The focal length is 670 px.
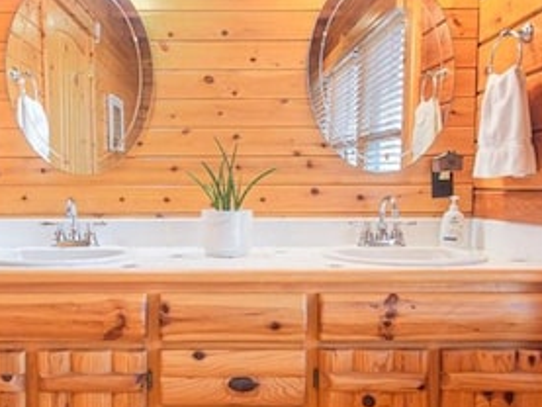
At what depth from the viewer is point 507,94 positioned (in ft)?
6.65

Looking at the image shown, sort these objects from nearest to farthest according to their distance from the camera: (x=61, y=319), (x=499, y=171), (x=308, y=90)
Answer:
(x=61, y=319) → (x=499, y=171) → (x=308, y=90)

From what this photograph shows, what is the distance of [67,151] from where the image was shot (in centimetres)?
234

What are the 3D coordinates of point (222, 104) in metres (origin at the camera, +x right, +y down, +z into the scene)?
(-0.18, -0.35, 2.40)

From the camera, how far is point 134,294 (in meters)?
1.74

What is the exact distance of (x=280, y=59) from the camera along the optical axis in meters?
2.42

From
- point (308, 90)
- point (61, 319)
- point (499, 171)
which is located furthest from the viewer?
point (308, 90)

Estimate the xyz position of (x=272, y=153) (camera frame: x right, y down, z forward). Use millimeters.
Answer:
(1, -174, 2426)

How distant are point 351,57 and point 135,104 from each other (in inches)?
30.4

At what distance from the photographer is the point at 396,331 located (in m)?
1.79

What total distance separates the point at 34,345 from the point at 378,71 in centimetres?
150

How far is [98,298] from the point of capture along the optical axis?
5.67ft

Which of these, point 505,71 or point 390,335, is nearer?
point 390,335

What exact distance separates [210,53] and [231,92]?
0.15 m

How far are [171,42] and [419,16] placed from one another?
0.87m

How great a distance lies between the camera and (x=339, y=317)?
5.85ft

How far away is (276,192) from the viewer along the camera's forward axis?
2420 mm

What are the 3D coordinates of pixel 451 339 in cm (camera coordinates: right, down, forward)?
(48, 37, 181)

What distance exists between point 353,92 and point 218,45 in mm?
503

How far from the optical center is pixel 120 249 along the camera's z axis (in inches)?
85.1

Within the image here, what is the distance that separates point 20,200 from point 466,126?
1.61m

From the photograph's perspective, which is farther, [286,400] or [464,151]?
[464,151]

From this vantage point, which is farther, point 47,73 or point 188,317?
point 47,73
